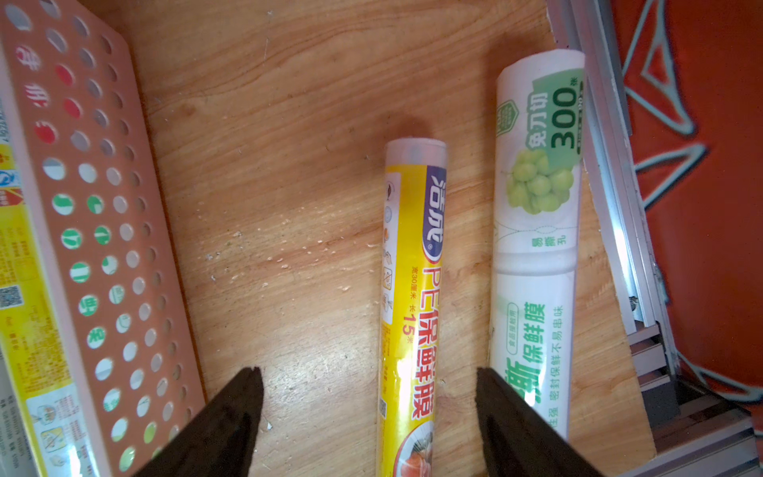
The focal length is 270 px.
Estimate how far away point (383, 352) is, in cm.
17.7
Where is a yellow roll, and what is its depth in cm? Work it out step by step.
Location: (408, 289)
Endpoints: (381, 306), (438, 309)
Size in the image = √((438 - 381)² + (309 - 306)²) = 57 px
Physical size ≈ 3.6 cm
Depth = focal length × physical size / size in the image = 270 × 3.6 / 57 = 17.1 cm
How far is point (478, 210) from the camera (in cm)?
20.1
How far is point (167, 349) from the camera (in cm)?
17.0
